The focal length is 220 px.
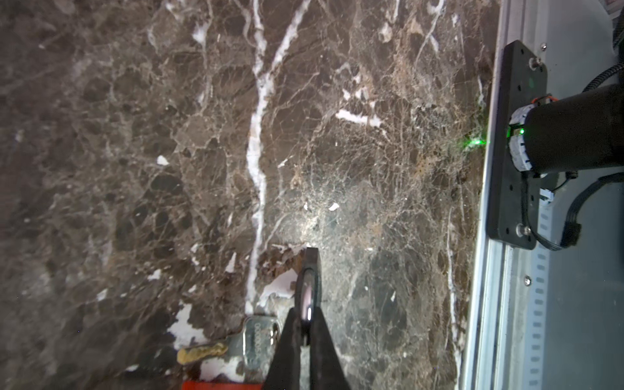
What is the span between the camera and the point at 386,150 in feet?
0.546

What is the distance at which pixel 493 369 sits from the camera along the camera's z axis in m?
0.207

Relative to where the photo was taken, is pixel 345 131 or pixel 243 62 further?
pixel 345 131

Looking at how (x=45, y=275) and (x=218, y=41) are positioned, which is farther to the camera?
(x=218, y=41)

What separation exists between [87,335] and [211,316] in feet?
0.165

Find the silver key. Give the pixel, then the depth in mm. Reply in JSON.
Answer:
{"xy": [259, 337], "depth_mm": 122}

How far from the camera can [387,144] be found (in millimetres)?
167

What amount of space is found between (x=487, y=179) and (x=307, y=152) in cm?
19.5

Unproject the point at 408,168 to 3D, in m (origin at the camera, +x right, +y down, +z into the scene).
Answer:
(0.084, -0.020, 0.175)

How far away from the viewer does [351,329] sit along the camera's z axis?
0.149 meters

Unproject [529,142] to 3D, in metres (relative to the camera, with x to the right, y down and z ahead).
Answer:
(0.208, -0.045, 0.200)

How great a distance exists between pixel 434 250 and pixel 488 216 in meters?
0.079

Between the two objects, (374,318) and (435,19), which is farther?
(435,19)

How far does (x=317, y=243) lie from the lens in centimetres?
14.1

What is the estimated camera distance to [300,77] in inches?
5.52

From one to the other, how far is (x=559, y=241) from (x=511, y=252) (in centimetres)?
9.9

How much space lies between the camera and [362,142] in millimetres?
158

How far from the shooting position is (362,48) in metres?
0.161
